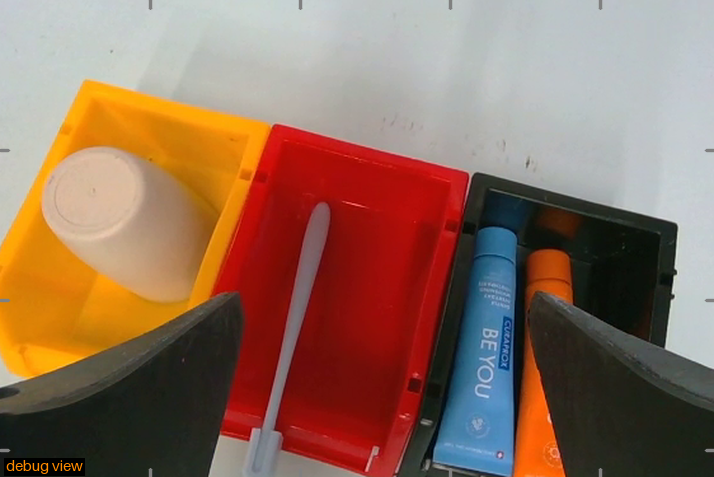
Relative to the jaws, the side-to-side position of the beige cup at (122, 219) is 0.13 m left.
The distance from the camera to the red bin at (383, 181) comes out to 0.31 m.
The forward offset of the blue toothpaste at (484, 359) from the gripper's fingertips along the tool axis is 0.05 m.
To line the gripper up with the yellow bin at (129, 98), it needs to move 0.16 m left.
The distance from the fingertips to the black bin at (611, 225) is 0.19 m.
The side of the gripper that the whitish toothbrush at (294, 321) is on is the left.
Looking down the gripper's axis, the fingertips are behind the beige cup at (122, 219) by 0.09 m.
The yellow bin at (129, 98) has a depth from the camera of 0.30 m.
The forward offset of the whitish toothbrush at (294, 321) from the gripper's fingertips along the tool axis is 0.08 m.
